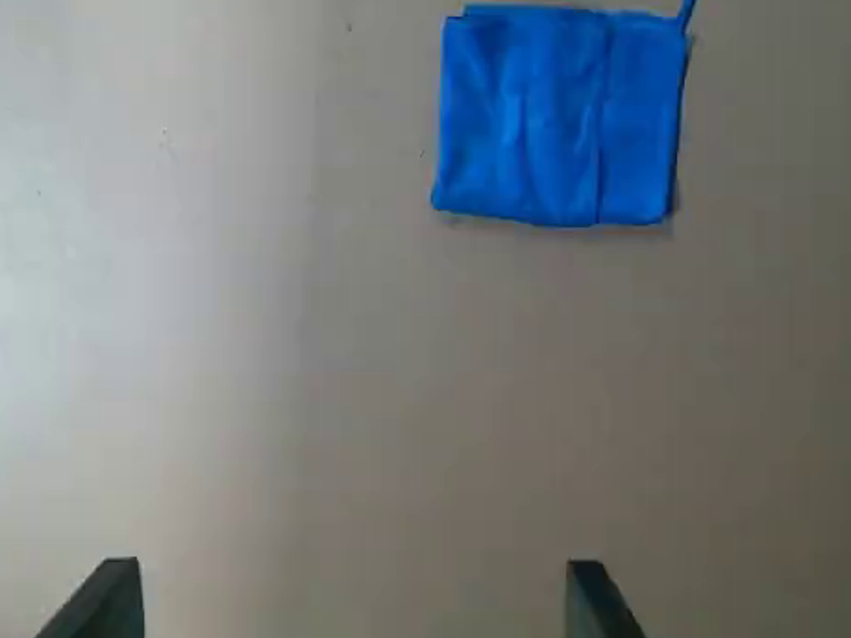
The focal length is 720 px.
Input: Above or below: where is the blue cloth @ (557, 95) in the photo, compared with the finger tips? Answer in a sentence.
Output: The blue cloth @ (557, 95) appears above the finger tips in the photo.
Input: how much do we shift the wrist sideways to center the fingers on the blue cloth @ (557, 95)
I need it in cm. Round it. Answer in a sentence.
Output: I'd say 12cm right.
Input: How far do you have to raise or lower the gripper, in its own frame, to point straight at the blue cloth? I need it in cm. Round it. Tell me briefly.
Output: Target offset 17cm up.
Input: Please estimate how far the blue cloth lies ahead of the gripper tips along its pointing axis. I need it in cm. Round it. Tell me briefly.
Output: About 37cm, forward only.
